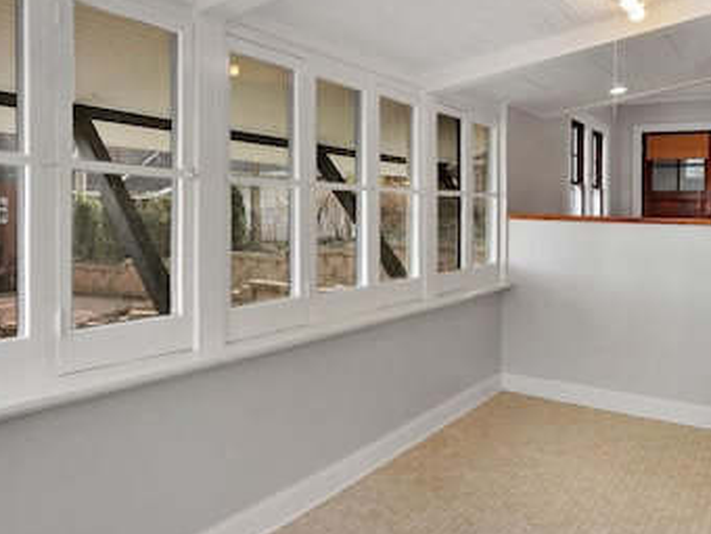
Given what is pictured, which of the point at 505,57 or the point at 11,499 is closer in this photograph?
the point at 11,499

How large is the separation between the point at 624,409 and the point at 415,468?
1809 millimetres

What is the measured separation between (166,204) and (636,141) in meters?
6.31

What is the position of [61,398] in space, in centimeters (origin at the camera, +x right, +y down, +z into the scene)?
(-87, 38, 196)

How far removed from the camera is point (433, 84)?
3925 millimetres

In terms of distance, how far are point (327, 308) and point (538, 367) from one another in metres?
2.32

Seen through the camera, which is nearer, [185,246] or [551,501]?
[185,246]

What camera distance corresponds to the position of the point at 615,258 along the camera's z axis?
4616mm

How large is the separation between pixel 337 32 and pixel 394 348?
5.63 feet

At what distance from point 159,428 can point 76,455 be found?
1.07ft

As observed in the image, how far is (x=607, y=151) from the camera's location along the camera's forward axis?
7.27 meters

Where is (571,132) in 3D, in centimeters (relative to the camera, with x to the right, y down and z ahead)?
(203, -128, 624)

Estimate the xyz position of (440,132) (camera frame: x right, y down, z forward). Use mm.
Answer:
(549, -883, 4295)

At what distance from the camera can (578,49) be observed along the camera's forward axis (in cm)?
344

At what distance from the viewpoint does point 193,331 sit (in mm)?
2493

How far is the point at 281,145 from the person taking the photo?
291cm

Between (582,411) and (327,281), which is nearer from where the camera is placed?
(327,281)

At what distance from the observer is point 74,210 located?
6.76ft

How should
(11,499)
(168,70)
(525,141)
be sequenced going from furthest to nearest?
(525,141)
(168,70)
(11,499)

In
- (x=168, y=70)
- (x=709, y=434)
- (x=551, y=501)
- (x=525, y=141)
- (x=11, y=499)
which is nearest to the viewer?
(x=11, y=499)

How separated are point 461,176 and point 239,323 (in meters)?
2.33

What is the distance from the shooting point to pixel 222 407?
2598 mm

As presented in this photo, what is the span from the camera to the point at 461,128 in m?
4.50
